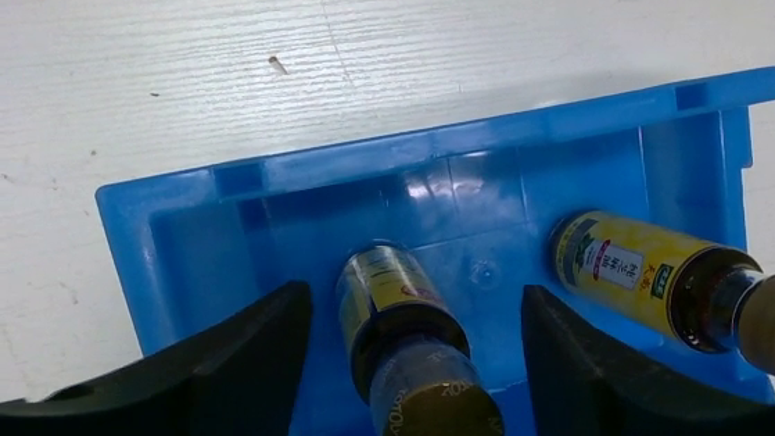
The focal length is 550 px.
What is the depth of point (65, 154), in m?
0.235
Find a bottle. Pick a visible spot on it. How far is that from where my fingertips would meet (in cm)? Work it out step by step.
Where the fingertips would meet: at (413, 295), depth ≈ 14.9 cm
Bottle: at (700, 292), depth ≈ 17.3 cm
Ahead = object depth - fingertip depth = 17.3 - 14.9 = 2.4 cm
Right of the fingertips ≈ 9.1 cm
Down from the fingertips ≈ 0.2 cm
Distance = sqrt(ahead^2 + right^2 + down^2) = sqrt(2.4^2 + 9.1^2 + 0.2^2) = 9.4 cm
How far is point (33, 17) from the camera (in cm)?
22.5
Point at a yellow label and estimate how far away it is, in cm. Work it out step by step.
Position in the image: (620, 263)
Opposite edges: (609, 306), (647, 224)
Size in pixels = sqrt((647 - 609)^2 + (306 - 224)^2) = 90 px
Real size ≈ 3.6 cm
Distance from the camera = focal length * real size / size in pixels = 550 * 3.6 / 90 = 22.0 cm
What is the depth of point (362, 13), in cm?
24.9
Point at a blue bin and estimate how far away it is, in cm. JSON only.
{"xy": [473, 195], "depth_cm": 26.9}
